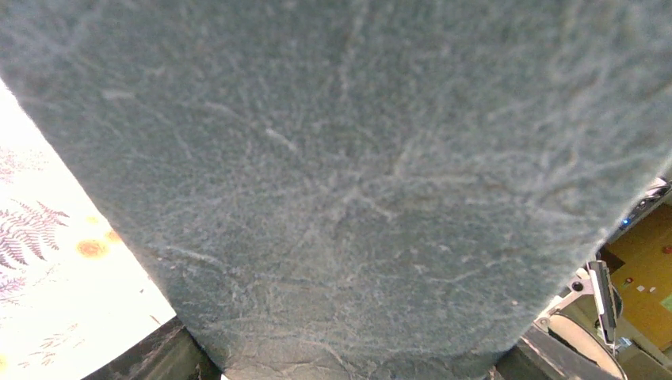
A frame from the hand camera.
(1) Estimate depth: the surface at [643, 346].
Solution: ~138.6 in.
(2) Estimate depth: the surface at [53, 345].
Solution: ~13.7 in.
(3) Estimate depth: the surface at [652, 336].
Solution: ~142.5 in.
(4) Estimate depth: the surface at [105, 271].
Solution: ~17.6 in.
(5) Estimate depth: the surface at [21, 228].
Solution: ~16.5 in.
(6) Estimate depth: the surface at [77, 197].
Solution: ~20.1 in.
